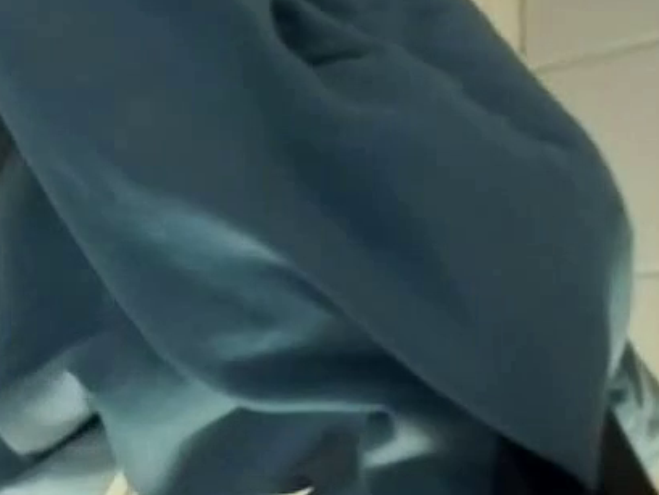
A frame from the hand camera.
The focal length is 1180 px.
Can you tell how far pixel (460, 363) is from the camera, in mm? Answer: 147 millimetres or so.
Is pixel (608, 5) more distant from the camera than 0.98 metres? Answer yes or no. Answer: No.
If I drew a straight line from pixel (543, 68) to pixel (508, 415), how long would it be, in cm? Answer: I get 51.4 centimetres.
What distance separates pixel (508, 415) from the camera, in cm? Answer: I'd say 14.5 centimetres.
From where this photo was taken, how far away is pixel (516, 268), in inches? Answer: 6.0 inches from the camera.
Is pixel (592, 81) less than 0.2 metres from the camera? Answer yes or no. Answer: No.
